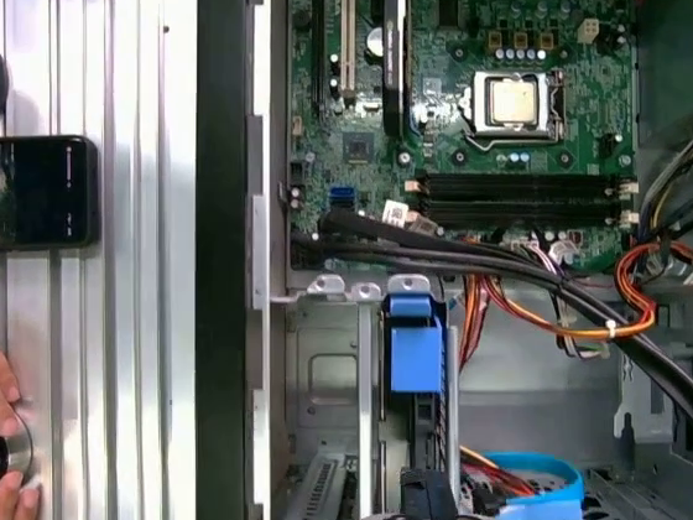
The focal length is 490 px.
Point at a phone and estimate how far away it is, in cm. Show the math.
Pixel: (50, 192)
Edge pixels: (50, 135), (50, 248)
Size in pixels = 248 - 135 = 113 px
Actual size ≈ 8.0 cm
Distance = focal length × actual size / size in pixels = 490 × 8.0 / 113 = 34.7 cm
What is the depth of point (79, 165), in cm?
34.3
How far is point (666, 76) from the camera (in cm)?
32.5
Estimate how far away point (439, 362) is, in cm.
20.4
